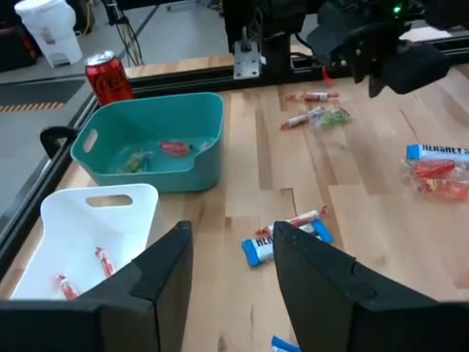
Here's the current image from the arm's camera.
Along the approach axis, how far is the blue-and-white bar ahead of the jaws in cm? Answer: 29.2 centimeters
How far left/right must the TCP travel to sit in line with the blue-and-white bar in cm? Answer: 30.0 centimeters to the right
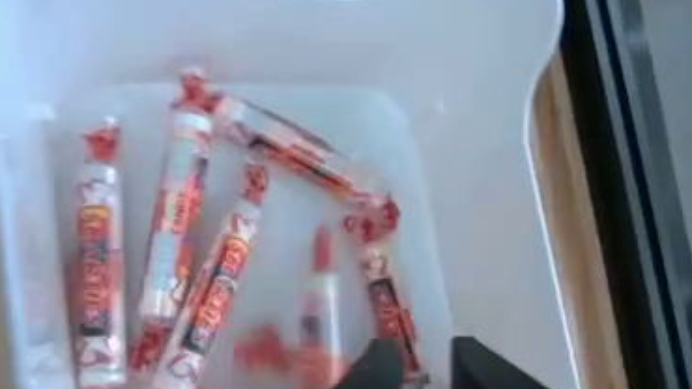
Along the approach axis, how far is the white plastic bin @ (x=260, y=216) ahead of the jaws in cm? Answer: 8.8 centimeters
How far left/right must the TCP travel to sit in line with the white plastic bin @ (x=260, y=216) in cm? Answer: 4.8 centimeters to the left
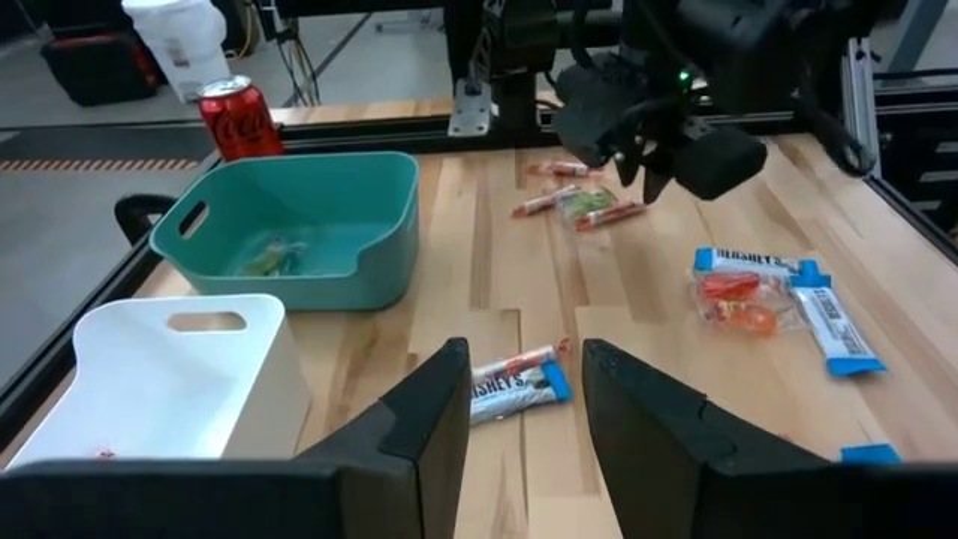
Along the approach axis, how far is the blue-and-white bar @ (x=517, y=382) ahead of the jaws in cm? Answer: 18.9 centimeters
